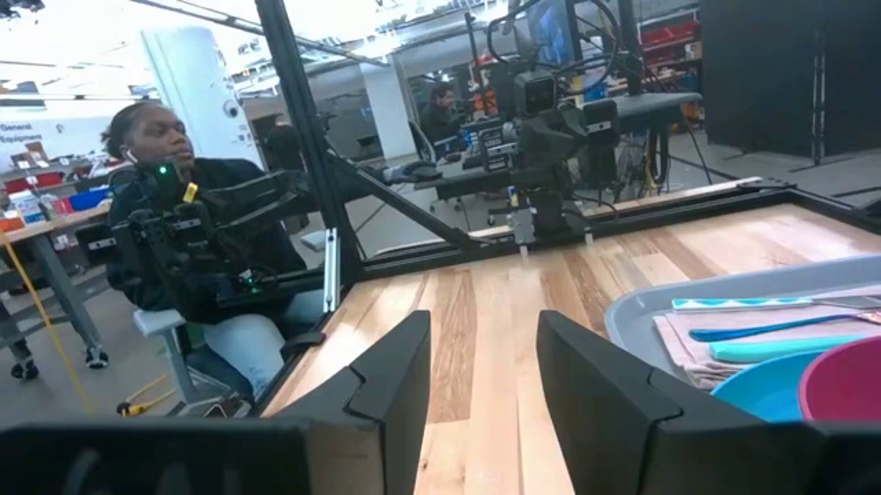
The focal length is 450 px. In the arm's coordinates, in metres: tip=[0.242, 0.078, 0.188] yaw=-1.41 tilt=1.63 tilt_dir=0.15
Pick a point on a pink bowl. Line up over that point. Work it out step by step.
Pink bowl: pixel (840, 391)
Where the gripper would land: below the image
Gap right in the image ≈ 0.184 m
Gap up in the image ≈ 0.109 m
Image right, in the arm's axes = (cos(yaw), sin(yaw)) = (cos(-1.41), sin(-1.41)) = (0.160, -0.987)
Image up, in the arm's axes = (-sin(yaw), cos(yaw)) = (0.987, 0.160)
Move = gap right · image right + gap up · image up = 0.184 · (0.160, -0.987) + 0.109 · (0.987, 0.160) = (0.137, -0.164) m
Goal = tip + move = (0.242, 0.078) + (0.137, -0.164) = (0.379, -0.086) m
Length of the move = √(0.137² + (-0.164)²) = 0.214 m
Lined up already (within 0.02 m)? 0.214 ≥ 0.02, so no
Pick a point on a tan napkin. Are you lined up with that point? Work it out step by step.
Tan napkin: pixel (708, 371)
Where the gripper would land: below the image
Gap right in the image ≈ 0.169 m
Gap up in the image ≈ 0.211 m
Image right, in the arm's axes = (cos(yaw), sin(yaw)) = (cos(-1.41), sin(-1.41)) = (0.160, -0.987)
Image up, in the arm's axes = (-sin(yaw), cos(yaw)) = (0.987, 0.160)
Move = gap right · image right + gap up · image up = 0.169 · (0.160, -0.987) + 0.211 · (0.987, 0.160) = (0.235, -0.133) m
Goal = tip + move = (0.242, 0.078) + (0.235, -0.133) = (0.477, -0.055) m
Length of the move = √(0.235² + (-0.133)²) = 0.270 m
Lined up (within 0.02 m)? 0.270 ≥ 0.02, so no
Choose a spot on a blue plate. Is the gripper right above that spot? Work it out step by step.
Blue plate: pixel (760, 389)
Where the gripper would land: below the image
Gap right in the image ≈ 0.183 m
Gap up in the image ≈ 0.170 m
Image right, in the arm's axes = (cos(yaw), sin(yaw)) = (cos(-1.41), sin(-1.41)) = (0.160, -0.987)
Image up, in the arm's axes = (-sin(yaw), cos(yaw)) = (0.987, 0.160)
Move = gap right · image right + gap up · image up = 0.183 · (0.160, -0.987) + 0.170 · (0.987, 0.160) = (0.197, -0.153) m
Goal = tip + move = (0.242, 0.078) + (0.197, -0.153) = (0.439, -0.075) m
Length of the move = √(0.197² + (-0.153)²) = 0.249 m
Lined up (within 0.02 m)? 0.249 ≥ 0.02, so no
